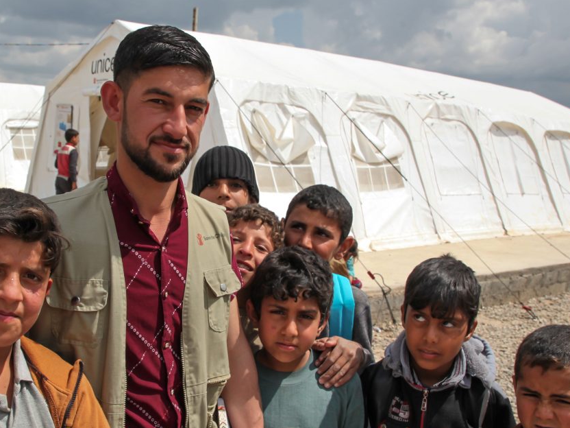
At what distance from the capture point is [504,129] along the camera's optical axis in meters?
11.2

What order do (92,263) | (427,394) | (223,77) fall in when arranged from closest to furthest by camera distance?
1. (92,263)
2. (427,394)
3. (223,77)

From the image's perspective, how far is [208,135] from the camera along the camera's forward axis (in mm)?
7519

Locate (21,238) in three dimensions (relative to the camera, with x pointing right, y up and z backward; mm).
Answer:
(-626, -57, -1298)

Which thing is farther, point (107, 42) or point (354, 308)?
point (107, 42)

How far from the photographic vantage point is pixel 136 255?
5.01 ft

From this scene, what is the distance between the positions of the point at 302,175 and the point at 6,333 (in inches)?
268

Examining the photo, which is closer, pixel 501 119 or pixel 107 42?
pixel 107 42

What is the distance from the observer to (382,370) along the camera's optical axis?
2054 millimetres

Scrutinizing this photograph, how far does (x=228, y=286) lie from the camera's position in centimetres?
168

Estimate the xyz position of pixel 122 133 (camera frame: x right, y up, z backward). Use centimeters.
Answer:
(-44, 22, -153)

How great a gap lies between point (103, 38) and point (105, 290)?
866 centimetres

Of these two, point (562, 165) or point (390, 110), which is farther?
point (562, 165)

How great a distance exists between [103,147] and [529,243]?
776 centimetres

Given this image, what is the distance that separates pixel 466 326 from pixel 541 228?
9.95 metres

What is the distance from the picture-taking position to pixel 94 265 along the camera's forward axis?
144cm

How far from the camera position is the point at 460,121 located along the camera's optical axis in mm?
10252

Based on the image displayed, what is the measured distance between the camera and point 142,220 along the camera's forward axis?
1.53 metres

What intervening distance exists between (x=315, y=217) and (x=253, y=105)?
549 centimetres

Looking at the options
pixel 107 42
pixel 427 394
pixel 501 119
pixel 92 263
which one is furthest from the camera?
pixel 501 119

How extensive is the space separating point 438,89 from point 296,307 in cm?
1011

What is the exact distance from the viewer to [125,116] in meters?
1.52

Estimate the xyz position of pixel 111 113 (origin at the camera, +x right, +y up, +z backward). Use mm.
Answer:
(-506, 293, -1623)
